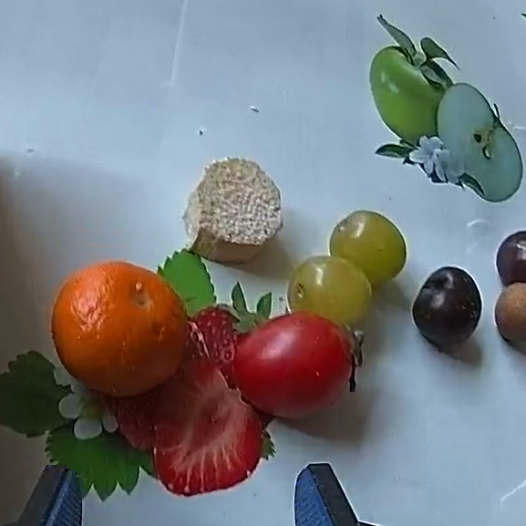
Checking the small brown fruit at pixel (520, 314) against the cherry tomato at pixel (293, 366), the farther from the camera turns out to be the small brown fruit.
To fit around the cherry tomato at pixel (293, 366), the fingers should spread 3.3 centimeters.
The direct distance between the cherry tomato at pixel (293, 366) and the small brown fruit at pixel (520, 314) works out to 10.5 centimeters.
